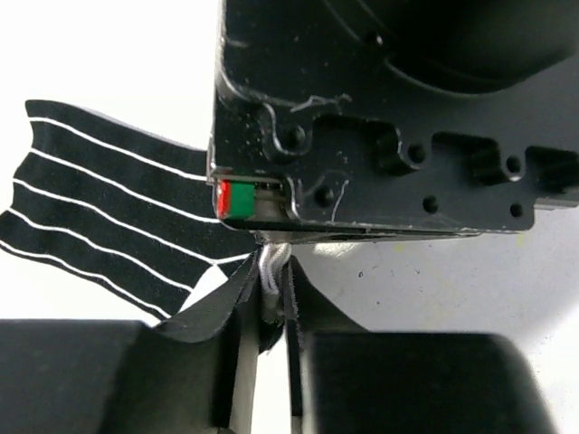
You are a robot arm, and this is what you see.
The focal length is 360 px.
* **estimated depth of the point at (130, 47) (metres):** 0.176
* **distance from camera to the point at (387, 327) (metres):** 0.143
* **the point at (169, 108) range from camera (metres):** 0.170
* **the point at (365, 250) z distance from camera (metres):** 0.145
